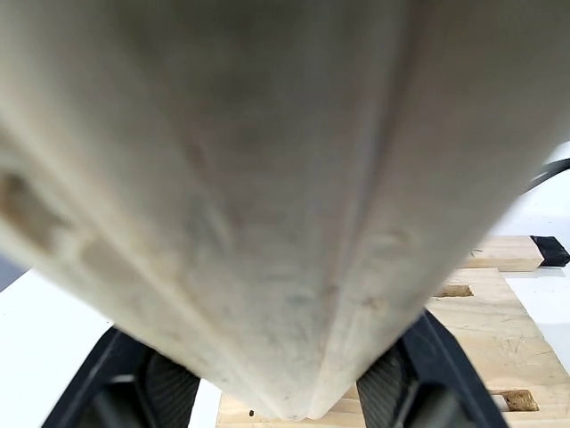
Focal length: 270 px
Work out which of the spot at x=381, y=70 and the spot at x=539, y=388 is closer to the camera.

spot at x=381, y=70

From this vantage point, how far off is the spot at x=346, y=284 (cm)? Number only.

5.3

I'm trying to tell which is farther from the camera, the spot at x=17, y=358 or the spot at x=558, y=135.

spot at x=17, y=358

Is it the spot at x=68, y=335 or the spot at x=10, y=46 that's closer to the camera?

spot at x=10, y=46

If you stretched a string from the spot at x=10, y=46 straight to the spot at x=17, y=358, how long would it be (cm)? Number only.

33.2

